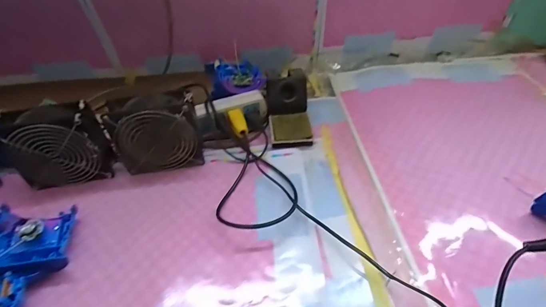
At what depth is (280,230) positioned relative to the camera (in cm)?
41.7

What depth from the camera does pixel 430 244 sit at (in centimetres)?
39.9

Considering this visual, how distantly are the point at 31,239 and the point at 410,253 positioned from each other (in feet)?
1.512

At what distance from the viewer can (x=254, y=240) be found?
41.0cm

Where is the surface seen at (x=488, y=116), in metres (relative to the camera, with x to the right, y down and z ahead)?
(0.375, -0.064, 0.550)

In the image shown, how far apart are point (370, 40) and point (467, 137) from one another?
282 mm

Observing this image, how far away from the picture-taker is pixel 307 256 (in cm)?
39.4

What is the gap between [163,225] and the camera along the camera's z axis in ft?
1.412

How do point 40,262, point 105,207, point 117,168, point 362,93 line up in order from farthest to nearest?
point 362,93 > point 117,168 > point 105,207 > point 40,262

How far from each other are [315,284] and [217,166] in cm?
23.9

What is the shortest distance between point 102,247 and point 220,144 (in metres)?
0.226

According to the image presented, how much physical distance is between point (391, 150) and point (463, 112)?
0.167 meters

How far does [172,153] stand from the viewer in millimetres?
478

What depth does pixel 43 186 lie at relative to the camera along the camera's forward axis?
480mm

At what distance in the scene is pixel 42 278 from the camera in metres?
0.371

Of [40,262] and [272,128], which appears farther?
[272,128]

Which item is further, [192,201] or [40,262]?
[192,201]

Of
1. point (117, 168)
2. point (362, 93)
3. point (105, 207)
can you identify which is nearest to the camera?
point (105, 207)

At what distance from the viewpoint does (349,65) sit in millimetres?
689

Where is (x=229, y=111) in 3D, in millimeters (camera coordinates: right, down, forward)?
(-75, -72, 539)

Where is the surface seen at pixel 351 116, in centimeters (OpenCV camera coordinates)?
(14.5, -6.9, 58.6)

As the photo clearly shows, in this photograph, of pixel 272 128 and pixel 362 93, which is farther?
pixel 362 93

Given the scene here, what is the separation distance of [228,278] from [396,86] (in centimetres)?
49.4
